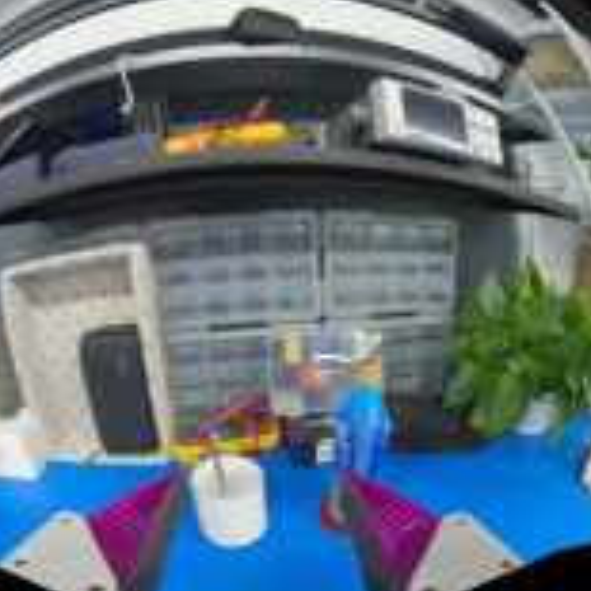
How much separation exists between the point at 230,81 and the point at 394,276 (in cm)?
45.0

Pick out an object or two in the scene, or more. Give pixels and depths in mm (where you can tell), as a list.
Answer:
- leafy green plant (539, 348): 439 mm
- dark door (93, 352): 416 mm
- white cup (230, 497)
- blue label (364, 432): 322 mm

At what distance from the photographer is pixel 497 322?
0.444m

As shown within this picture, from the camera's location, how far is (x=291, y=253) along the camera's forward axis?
551mm

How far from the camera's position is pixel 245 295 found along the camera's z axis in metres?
0.548

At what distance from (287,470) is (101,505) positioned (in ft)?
0.979

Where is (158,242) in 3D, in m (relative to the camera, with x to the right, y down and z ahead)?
(-0.216, -0.091, 0.498)

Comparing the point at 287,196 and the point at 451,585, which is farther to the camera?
the point at 287,196

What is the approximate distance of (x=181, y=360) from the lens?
54.0 cm

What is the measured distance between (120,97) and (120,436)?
55.4 cm

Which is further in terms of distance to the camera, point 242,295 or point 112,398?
point 242,295

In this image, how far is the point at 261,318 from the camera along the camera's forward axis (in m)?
0.558

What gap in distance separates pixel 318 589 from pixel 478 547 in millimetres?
302

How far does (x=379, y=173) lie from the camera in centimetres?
42.2

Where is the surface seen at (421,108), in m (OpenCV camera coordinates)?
(0.151, -0.224, 0.323)

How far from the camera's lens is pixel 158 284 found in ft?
1.677

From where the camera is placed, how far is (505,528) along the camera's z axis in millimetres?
291

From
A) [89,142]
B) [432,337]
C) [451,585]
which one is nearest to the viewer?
[451,585]
